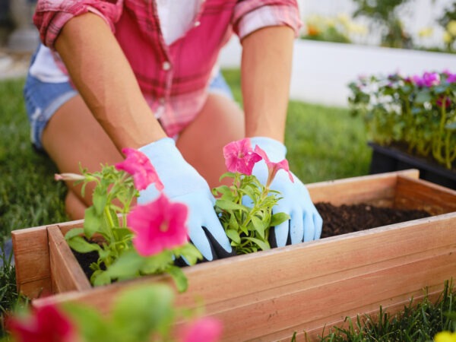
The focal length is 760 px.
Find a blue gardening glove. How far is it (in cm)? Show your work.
Pixel: (189, 195)
Edges: (153, 142), (224, 256)
Size in the image = √((224 - 153)² + (256 - 142)²) = 134 px
True size ≈ 19.2 cm
Distance from the camera = focal length × true size / size in the image = 760 × 19.2 / 134 = 108.9 cm
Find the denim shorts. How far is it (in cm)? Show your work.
Pixel: (63, 92)
Edges: (25, 106), (227, 84)
Size in the image = √((227 - 25)² + (106 - 84)²) = 203 px
True size ≈ 39.5 cm
Distance from the camera = focal length × true size / size in the image = 760 × 39.5 / 203 = 147.9 cm
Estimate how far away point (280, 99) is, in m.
1.32
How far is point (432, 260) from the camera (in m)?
1.12
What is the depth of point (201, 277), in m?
0.95
